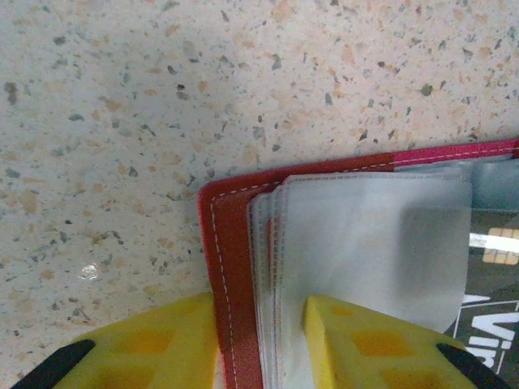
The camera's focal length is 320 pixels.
<question>Whether the dark card at <495, 299> is to the gripper's right.
1) Yes 2) No</question>
<answer>1) Yes</answer>
<question>How far does the card holder at <231, 243> sit from the gripper fingertips?
1) 0.025 m 2) 0.013 m</question>
<answer>1) 0.025 m</answer>
